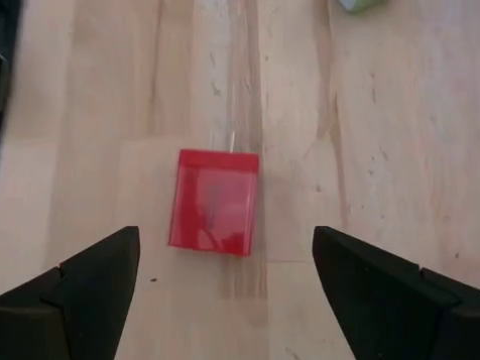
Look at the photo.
Q1. How wide does the red charger seen at (214, 210) measure? Reply in plain English.
A1. 4.2 centimeters or so.

Q2. For this image, determine the depth of the red charger seen at (214, 210). Reply in plain English.
A2. The depth is 17.0 centimeters.

